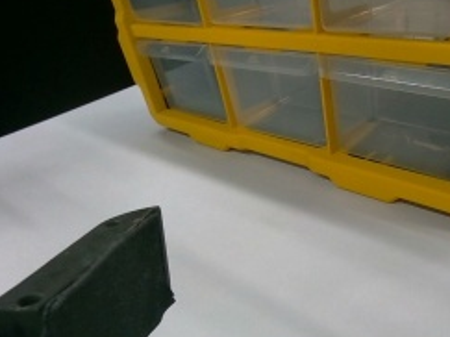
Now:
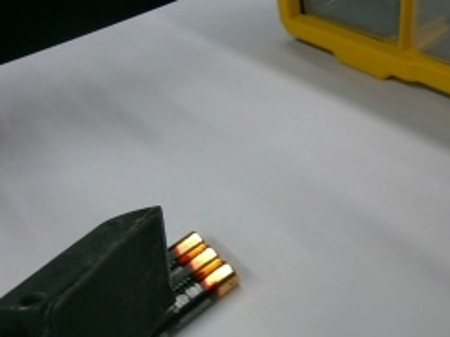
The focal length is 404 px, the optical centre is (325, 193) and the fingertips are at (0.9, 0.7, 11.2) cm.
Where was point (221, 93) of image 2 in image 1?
[94, 176]
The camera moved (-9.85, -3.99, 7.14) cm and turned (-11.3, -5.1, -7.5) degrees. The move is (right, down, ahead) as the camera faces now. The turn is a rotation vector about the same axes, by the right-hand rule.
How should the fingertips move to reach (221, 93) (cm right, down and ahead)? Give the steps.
Same point in image 1: (94, 176)
Lens distortion: small
Without the rotation = (94, 176) rotated by (11.3, 5.1, 7.5) degrees = (142, 69)
Parallax in x = 142 - 221 = -79 px
Pixels from centre = 142 - 325 = -183 px
Depth = (focal length × move right - pixels from centre × move ahead) / parallax = (404 × (-9.85) - (-183) × 7.14) / (-79) = (-3979.4 - (-1306.62)) / (-79) = -2672.78 / (-79) = 33.8 cm
Right of the camera = (x - centre x) × depth / focal length = (221 - 325) × 33.8 / 404 = -8.7 cm
Down from the camera = (y - centre y) × depth / focal length = (93 - 193) × 33.8 / 404 = -8.4 cm
Offset = (right, down, depth) - fingertips = (-8.7, -8.4, 33.8) - (0.9, 0.7, 11.2) = (-9.6, -9.1, 22.6) cm
Between the fingers? no
